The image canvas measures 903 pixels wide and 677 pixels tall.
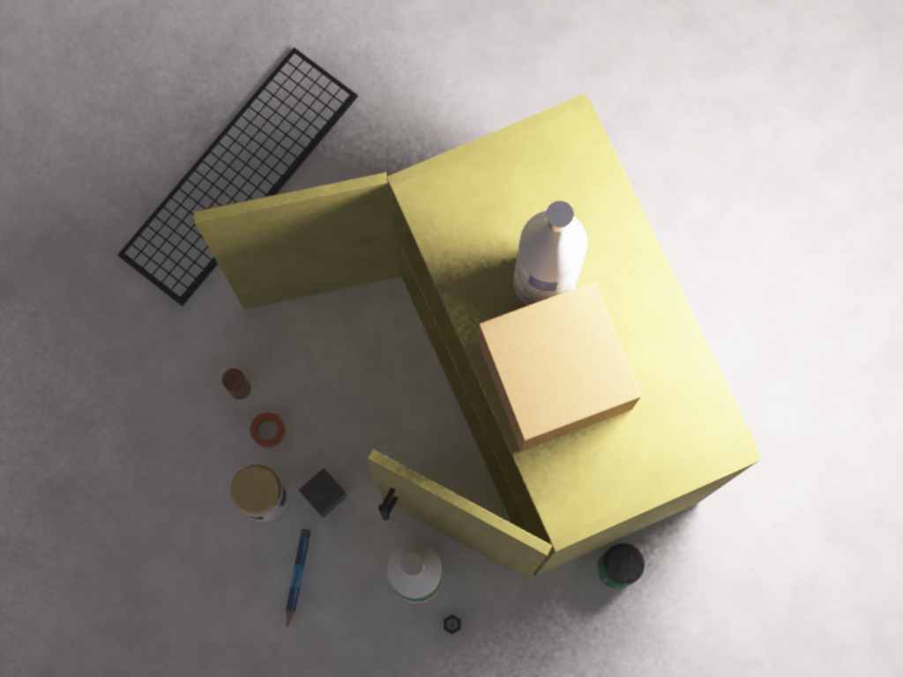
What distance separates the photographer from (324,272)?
2.427m

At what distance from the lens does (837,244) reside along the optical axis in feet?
8.408

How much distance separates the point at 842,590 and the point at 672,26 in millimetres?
924

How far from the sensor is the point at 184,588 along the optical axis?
2456mm

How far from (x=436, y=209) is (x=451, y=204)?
0.062 feet

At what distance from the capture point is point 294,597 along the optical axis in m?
2.440

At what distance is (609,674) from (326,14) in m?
1.125

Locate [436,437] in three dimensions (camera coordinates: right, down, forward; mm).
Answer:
(-22, 151, 2502)

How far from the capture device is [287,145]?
8.456 feet

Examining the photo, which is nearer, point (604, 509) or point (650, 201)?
point (604, 509)

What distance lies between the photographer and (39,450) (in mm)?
2498

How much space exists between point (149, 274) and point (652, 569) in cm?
88.9

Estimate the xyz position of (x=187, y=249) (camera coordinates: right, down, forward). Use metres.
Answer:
(-0.408, -0.137, 2.543)

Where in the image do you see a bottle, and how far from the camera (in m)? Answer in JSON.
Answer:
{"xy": [414, 572], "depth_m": 2.162}

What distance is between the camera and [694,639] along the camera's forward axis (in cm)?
244.1

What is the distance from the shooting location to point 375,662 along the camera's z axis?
243.4 cm

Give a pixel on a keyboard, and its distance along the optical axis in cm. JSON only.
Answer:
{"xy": [238, 170], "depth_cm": 256.9}

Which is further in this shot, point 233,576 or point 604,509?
point 233,576

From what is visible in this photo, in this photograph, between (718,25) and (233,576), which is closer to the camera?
(233,576)
